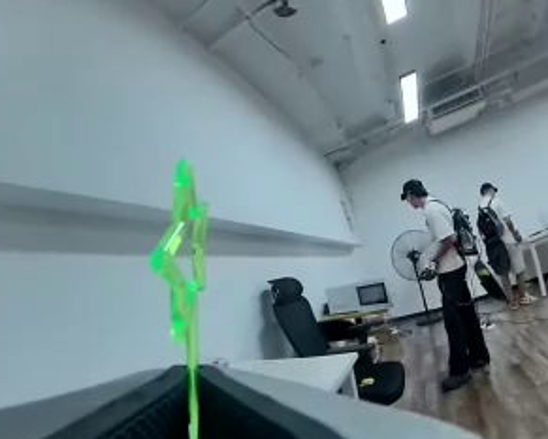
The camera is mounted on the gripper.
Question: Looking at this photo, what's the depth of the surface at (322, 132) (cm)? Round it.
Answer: 436 cm.

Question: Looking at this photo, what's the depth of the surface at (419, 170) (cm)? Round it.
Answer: 504 cm.

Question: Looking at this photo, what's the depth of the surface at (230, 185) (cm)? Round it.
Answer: 163 cm.

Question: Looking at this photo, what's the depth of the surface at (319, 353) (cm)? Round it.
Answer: 172 cm.

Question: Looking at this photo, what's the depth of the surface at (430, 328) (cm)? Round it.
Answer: 392 cm.

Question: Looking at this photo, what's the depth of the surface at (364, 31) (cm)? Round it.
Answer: 291 cm.

